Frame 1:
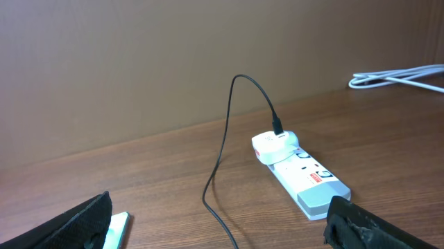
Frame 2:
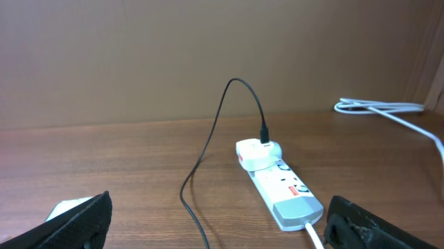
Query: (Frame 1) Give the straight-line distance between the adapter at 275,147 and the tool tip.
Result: 273 mm
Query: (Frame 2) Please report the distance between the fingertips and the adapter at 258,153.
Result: 273 mm
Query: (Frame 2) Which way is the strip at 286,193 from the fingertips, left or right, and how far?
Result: 93 mm right
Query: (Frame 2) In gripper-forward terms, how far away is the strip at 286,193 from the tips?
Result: 176 mm
